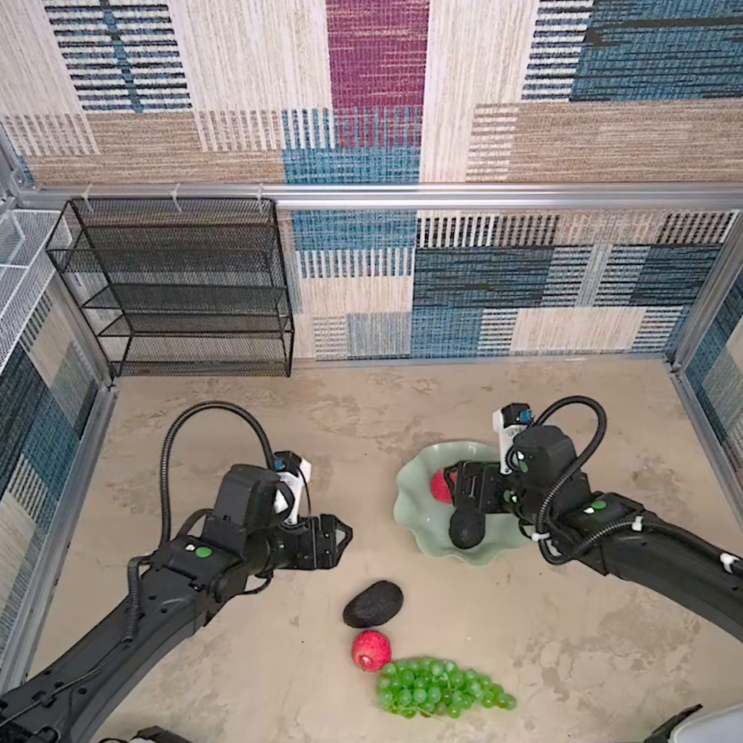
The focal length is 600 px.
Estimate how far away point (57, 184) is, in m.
0.954
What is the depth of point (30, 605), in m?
0.978
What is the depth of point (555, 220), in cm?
103.7
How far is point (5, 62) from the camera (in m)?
0.819
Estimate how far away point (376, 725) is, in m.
0.802
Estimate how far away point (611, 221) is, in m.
1.041
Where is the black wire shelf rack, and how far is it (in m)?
(166, 287), 1.122 m
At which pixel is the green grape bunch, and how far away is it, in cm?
(409, 687), 80.2 cm
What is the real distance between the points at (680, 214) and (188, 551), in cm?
96.6
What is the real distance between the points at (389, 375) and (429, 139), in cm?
45.5
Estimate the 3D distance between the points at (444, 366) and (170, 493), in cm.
71.1
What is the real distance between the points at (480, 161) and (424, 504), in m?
0.559
